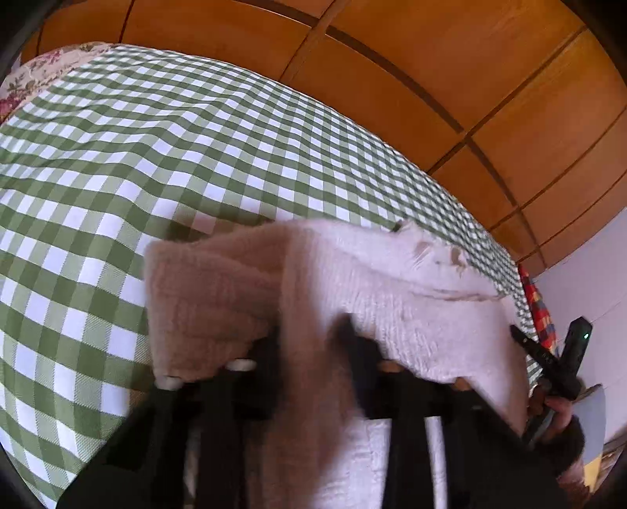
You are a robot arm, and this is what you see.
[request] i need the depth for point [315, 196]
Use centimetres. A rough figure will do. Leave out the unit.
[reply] 21
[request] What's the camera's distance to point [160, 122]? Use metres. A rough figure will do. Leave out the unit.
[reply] 0.15
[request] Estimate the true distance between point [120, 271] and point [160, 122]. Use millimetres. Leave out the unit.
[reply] 147
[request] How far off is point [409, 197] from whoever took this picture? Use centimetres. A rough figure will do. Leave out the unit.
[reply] 33
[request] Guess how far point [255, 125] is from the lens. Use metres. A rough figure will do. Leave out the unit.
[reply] 0.22
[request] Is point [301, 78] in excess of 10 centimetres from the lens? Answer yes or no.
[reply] Yes.
